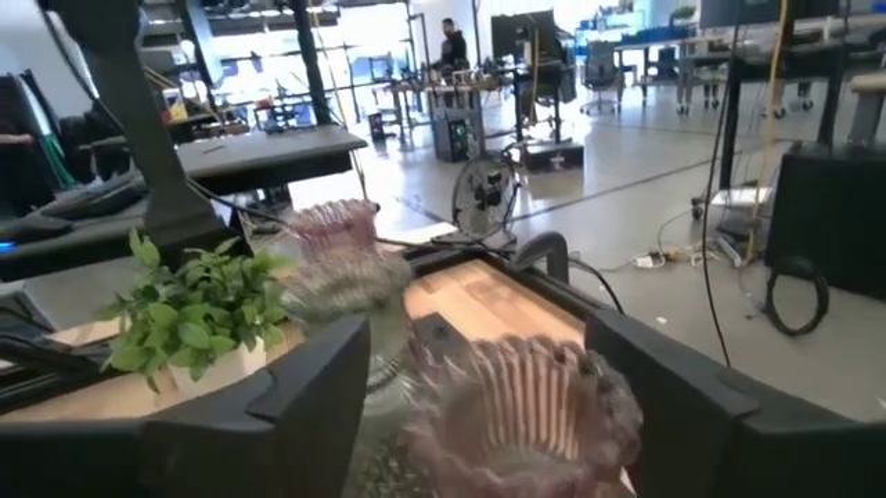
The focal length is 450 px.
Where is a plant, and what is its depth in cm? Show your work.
Position in the image: (198, 310)
Opposite edges: (109, 307), (277, 323)
Size in the image = √((277 - 109)² + (323 - 307)²) = 169 px
Actual size ≈ 14.4 cm
Distance from the camera = focal length · actual size / size in the image = 450 · 14.4 / 169 = 38.3 cm
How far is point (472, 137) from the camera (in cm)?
467.1
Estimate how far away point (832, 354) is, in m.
1.535
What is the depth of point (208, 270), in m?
0.396
